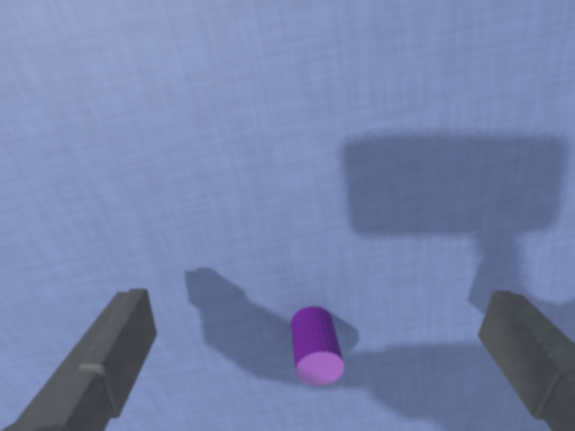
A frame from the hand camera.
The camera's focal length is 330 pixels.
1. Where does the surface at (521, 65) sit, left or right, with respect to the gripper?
right
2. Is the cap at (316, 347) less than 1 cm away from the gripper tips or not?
No.
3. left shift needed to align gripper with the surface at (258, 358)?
Yes.
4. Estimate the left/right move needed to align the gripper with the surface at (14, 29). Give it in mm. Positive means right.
-78
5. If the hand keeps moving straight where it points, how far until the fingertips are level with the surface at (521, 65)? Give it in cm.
3.1
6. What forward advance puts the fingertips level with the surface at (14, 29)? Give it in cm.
2.2
